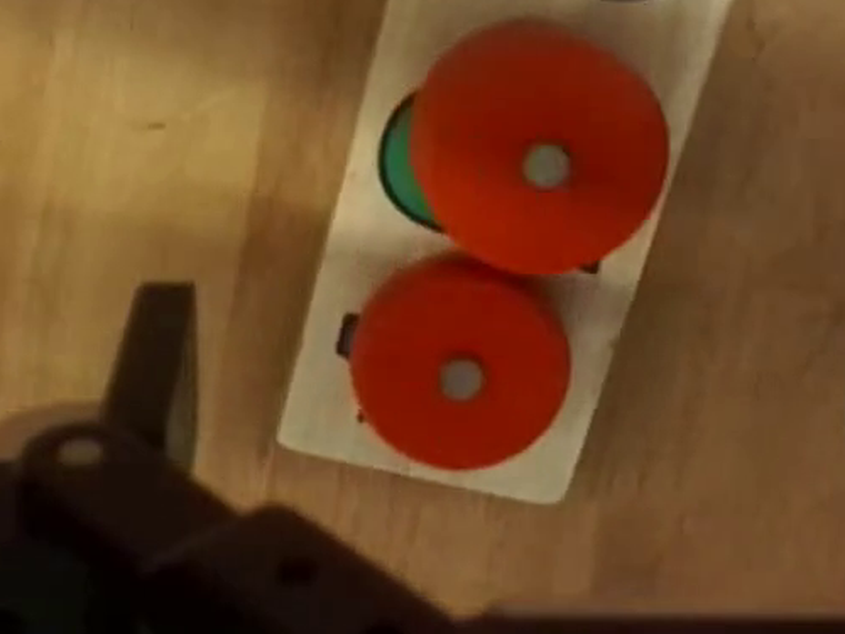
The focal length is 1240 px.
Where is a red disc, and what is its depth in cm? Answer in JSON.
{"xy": [462, 349], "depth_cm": 20.2}
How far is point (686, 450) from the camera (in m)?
0.232
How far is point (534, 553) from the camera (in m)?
0.237
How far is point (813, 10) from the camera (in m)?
0.210
